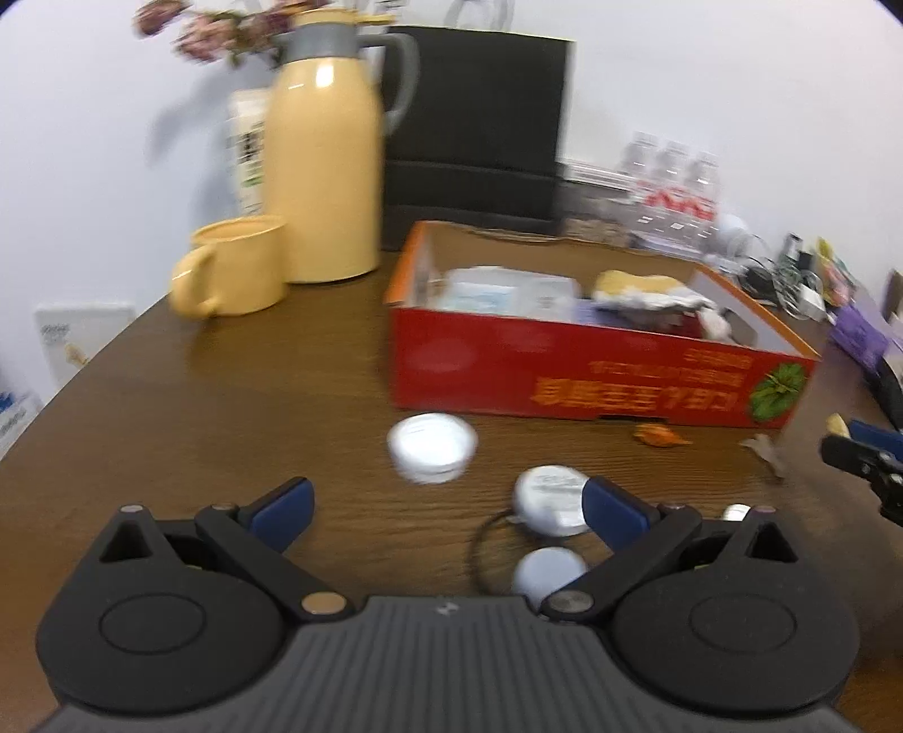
Query: What's the camera depth reading for the white cap located at (432, 447)? (Unit: centimeters) Use a full sentence.
Result: The camera depth at the white cap located at (432, 447) is 21.6 centimetres.
Query: What's the camera depth reading for the table located at (237, 395)? (Unit: centimeters) Use a full sentence.
Result: The camera depth at the table located at (237, 395) is 26.5 centimetres.
Query: What is the true 3D distance from the white cap located at (432, 447) to the table located at (237, 395)? (Unit: centimeters) Use a full sentence.
Result: The straight-line distance between the white cap located at (432, 447) and the table located at (237, 395) is 14.7 centimetres.
Query: Exceeds 1.9 centimetres in width: the white cap located at (432, 447)? Yes or no?
Result: yes
